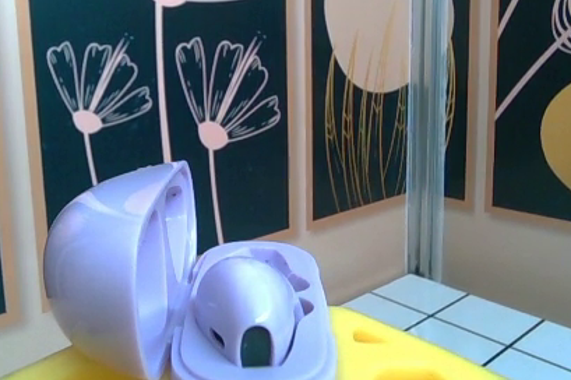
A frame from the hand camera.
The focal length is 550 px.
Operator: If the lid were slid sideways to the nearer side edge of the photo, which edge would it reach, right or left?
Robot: left
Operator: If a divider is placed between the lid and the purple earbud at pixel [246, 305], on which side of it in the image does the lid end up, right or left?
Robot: left
